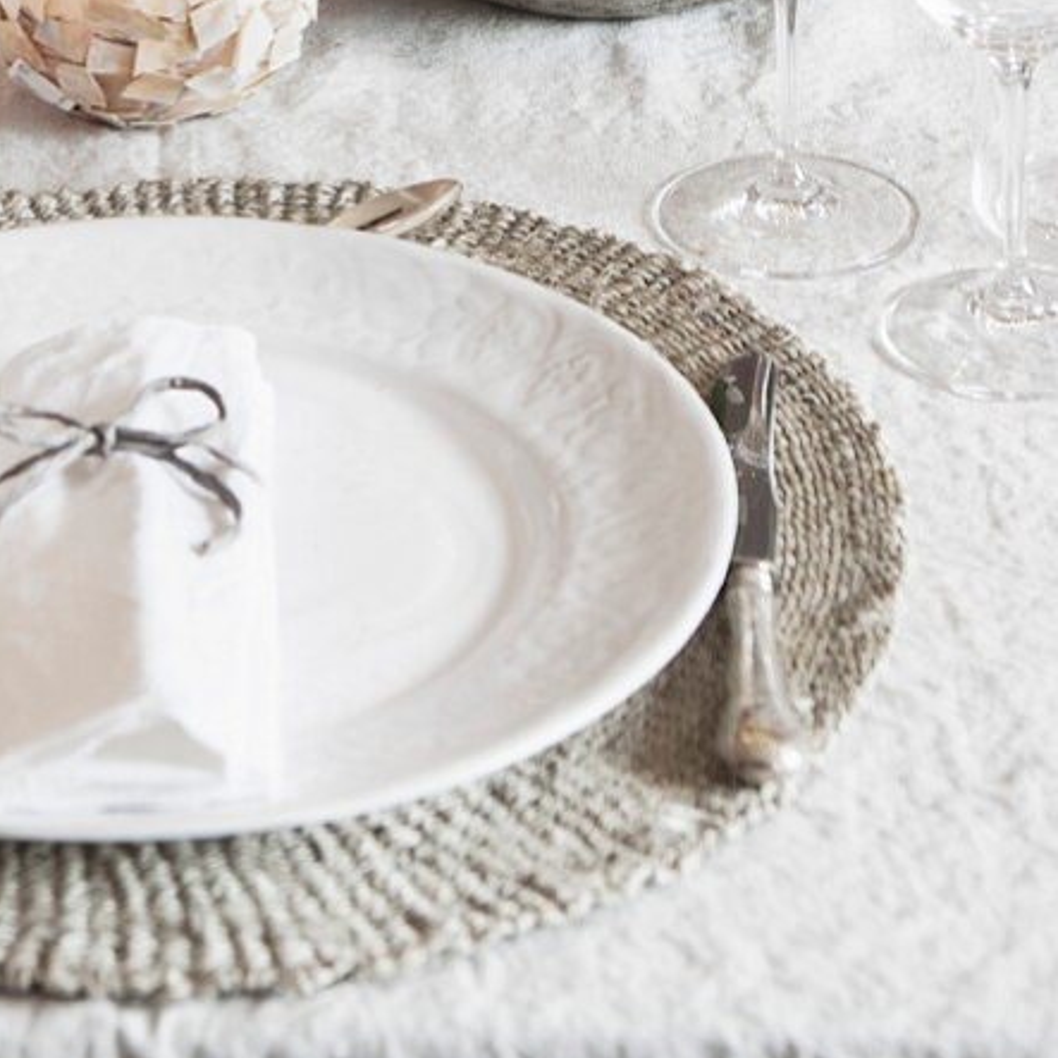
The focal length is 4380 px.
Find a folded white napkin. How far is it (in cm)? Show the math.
Position in the image: (125, 591)
Edges: (99, 808), (163, 318)
Apparent span = sqrt((163 - 99)**2 + (808 - 318)**2) = 494 px
Actual span ~ 11.5 cm
Depth = focal length * actual span / apparent span = 4380 * 11.5 / 494 = 102.0 cm
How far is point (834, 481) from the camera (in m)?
1.135
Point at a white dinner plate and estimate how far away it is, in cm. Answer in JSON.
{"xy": [388, 512], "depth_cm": 111.3}
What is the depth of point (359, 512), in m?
1.113
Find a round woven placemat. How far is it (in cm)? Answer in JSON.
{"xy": [194, 887], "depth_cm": 99.0}
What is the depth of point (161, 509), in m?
1.058
